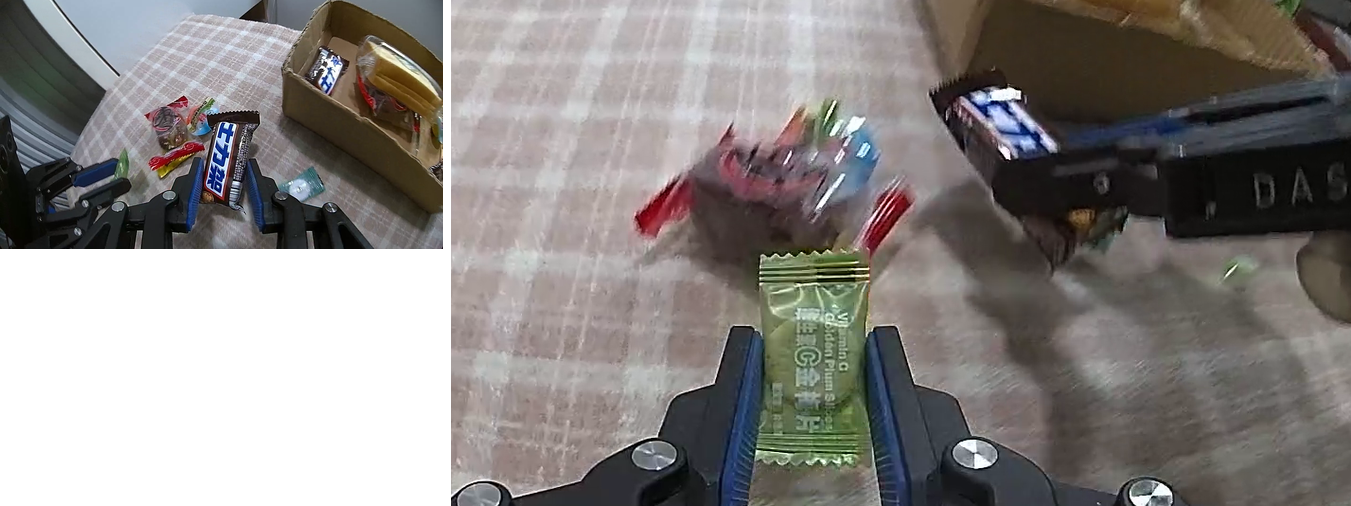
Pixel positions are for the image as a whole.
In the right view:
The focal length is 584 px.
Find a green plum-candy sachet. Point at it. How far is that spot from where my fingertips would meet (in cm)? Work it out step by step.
Where the fingertips would meet: at (813, 347), depth ~ 13.1 cm
Green plum-candy sachet: at (812, 323), depth ~ 12.0 cm
Forward = object depth - fingertip depth = 12.0 - 13.1 = -1.1 cm
Right of the fingertips ~ 0.0 cm
Down from the fingertips ~ -0.8 cm
Straight-line distance = sqrt(forward**2 + right**2 + down**2) = sqrt((-1.1)**2 + 0.0**2 + (-0.8)**2) = 1.4 cm
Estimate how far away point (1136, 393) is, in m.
0.168
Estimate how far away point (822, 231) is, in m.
0.172
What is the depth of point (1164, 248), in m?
0.217
